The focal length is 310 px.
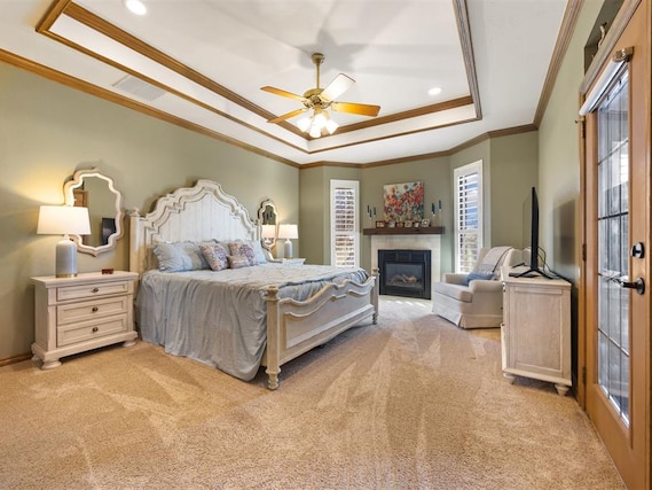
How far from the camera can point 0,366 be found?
269 cm

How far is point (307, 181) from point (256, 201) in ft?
4.93

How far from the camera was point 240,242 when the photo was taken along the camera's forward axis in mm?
4631

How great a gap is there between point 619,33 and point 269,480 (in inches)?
103

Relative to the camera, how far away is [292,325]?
8.69ft

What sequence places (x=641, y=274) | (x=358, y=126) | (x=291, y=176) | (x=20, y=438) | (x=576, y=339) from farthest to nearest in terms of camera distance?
(x=291, y=176)
(x=358, y=126)
(x=576, y=339)
(x=20, y=438)
(x=641, y=274)

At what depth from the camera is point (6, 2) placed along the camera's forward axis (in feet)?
7.21

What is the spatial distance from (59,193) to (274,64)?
8.42ft

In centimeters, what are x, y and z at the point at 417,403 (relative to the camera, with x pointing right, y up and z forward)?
(64, -110, 217)

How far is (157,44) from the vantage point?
9.57ft

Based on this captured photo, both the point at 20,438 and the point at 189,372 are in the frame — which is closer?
the point at 20,438

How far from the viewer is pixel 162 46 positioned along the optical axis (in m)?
2.95

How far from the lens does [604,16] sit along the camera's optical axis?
1824 millimetres

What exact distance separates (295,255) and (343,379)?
4.15 meters

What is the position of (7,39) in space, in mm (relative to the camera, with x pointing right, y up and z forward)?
(-2668, 1717, 2544)

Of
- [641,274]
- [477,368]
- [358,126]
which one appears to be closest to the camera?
[641,274]

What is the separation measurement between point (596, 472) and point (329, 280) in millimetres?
2310

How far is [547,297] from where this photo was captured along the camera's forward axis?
2.30 meters

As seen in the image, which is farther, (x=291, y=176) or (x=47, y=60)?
(x=291, y=176)

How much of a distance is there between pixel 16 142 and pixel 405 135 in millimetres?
4625

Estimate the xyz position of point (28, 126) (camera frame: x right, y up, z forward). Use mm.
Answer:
(-2810, 1113, 2868)

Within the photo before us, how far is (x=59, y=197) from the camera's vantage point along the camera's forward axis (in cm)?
309

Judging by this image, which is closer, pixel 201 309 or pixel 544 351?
pixel 544 351
